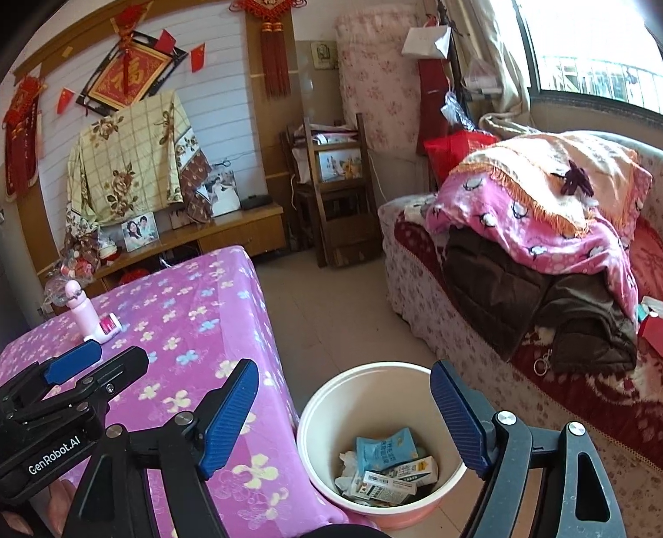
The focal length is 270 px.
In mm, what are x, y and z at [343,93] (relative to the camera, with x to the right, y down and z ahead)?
(68, -1201, 1542)

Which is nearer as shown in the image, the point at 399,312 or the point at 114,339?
the point at 114,339

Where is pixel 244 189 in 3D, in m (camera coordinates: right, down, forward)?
(-0.604, -0.568, 1.758)

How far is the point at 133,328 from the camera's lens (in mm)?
505

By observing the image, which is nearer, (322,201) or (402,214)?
(402,214)

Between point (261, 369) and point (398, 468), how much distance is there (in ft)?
1.123

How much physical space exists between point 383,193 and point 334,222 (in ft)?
1.409

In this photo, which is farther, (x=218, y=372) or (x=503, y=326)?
(x=503, y=326)

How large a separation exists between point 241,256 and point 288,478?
691mm

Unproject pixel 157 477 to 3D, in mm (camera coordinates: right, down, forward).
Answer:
(-215, 240, 194)

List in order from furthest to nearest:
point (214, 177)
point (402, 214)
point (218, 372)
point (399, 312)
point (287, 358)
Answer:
point (214, 177), point (399, 312), point (287, 358), point (402, 214), point (218, 372)

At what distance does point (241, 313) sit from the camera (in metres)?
0.506

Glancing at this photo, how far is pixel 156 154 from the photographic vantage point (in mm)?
1311

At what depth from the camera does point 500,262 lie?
52.1 centimetres

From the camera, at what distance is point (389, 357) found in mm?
922

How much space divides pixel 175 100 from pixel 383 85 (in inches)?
50.77

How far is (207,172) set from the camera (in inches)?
58.41

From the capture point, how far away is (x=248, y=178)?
68.62 inches

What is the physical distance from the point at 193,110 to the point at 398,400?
76.92 inches

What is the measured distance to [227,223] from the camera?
150.2 centimetres

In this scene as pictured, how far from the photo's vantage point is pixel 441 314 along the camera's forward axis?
0.743 m

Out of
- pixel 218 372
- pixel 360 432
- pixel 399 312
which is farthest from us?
pixel 399 312

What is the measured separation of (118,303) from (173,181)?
96.5 centimetres
